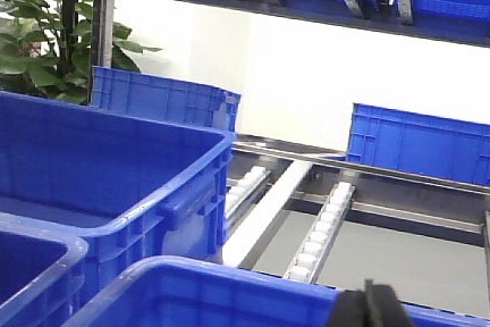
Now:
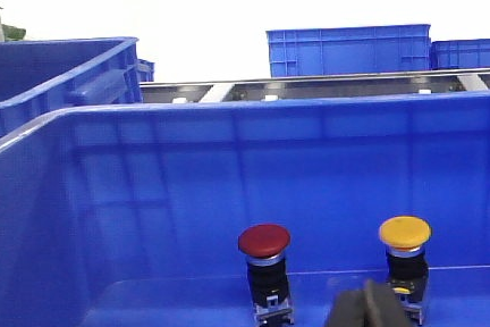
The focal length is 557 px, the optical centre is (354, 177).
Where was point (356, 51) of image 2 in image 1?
[436, 140]
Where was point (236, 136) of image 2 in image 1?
[309, 321]
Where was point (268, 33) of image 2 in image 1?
[355, 105]
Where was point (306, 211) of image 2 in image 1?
out of view
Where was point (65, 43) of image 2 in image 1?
[168, 126]
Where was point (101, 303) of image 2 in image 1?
out of view
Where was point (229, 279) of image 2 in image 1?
out of view
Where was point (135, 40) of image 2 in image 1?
[233, 138]
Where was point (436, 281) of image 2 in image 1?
out of view
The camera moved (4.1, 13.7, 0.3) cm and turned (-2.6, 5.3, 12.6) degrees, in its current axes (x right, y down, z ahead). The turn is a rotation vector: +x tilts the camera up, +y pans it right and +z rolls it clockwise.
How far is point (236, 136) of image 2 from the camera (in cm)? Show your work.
Match in image 1: (309, 321)
Lens distortion: small
Corrected for the turn = (309, 321) rotated by (2.6, -5.3, -12.6) degrees = (288, 308)
Shift in y = 308 - 136 = 172 px
Pixels from centre = 308 - 177 = 131 px
Depth = (focal length * move down - pixels from centre * move ahead) / shift = (557 * 13.7 - 131 * 0.3) / 172 = (7630.9 - 39.3) / 172 = 7591.6 / 172 = 44.1 cm
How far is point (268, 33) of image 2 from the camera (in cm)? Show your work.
Match in image 1: (355, 105)
Lens distortion: small
Corrected for the turn = (355, 105) rotated by (2.6, -5.3, -12.6) degrees = (285, 86)
Shift in y = 86 - 33 = 53 px
Pixels from centre = 86 - 177 = -91 px
Depth = (focal length * move down - pixels from centre * move ahead) / shift = (557 * 13.7 - (-91) * 0.3) / 53 = (7630.9 - (-27.3)) / 53 = 7658.2 / 53 = 144.5 cm
